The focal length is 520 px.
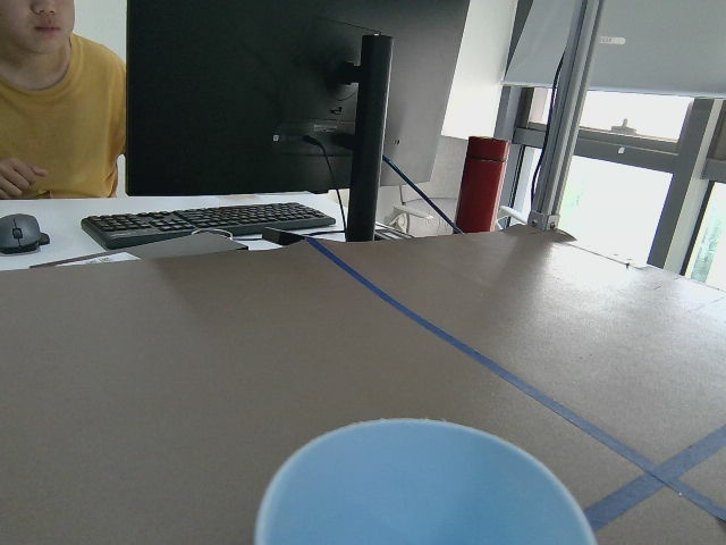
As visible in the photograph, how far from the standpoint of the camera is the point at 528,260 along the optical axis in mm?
637

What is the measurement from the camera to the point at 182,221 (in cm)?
89.7

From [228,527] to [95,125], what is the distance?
45.32 inches

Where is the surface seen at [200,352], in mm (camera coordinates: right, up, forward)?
(-108, -54, 348)

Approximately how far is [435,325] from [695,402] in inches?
7.45

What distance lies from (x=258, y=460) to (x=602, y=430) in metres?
0.202

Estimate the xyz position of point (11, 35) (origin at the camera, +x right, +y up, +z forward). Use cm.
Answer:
(-64.5, 43.1, 95.4)

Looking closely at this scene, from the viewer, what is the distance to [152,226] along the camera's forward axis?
85.1 cm

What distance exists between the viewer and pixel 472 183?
0.792 meters

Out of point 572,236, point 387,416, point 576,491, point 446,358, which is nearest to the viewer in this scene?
point 576,491

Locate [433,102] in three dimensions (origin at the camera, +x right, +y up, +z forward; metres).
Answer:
(0.113, 0.268, 0.836)

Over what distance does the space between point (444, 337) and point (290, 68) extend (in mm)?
399

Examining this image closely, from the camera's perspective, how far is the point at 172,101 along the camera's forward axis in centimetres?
55.9

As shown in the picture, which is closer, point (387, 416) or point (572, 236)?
point (387, 416)

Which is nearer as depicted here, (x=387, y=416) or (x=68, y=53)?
(x=387, y=416)

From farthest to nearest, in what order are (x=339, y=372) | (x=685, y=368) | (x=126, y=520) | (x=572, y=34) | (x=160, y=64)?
1. (x=572, y=34)
2. (x=160, y=64)
3. (x=685, y=368)
4. (x=339, y=372)
5. (x=126, y=520)

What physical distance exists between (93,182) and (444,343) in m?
1.063

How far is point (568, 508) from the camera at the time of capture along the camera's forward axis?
19.0cm

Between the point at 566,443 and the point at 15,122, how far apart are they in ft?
3.872

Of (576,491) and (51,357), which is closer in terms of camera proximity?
(576,491)

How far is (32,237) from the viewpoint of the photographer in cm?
74.4

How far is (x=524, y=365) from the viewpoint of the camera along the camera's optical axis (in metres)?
0.382

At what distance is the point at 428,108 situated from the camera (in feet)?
2.736
